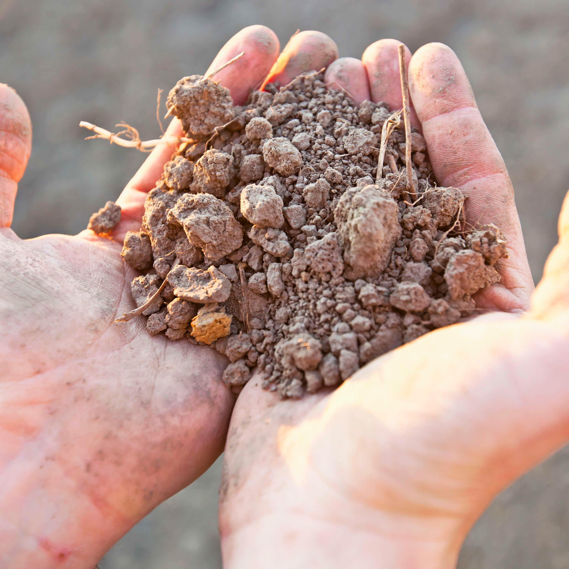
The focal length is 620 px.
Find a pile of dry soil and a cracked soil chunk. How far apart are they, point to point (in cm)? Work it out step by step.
Pile of dry soil: pixel (302, 238), depth ≈ 19.0 cm
Cracked soil chunk: pixel (367, 230), depth ≈ 17.4 cm
Offset across the image ≈ 1.8 cm
Depth offset = 19.0 − 17.4 = 1.6 cm
Total distance = √(offset across the image² + depth offset²) = √(1.8² + 1.6²) = 2.4 cm
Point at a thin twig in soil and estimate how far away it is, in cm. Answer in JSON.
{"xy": [407, 122], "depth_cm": 19.4}
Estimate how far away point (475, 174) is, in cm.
20.7
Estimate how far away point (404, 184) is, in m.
0.194
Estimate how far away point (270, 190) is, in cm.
19.0
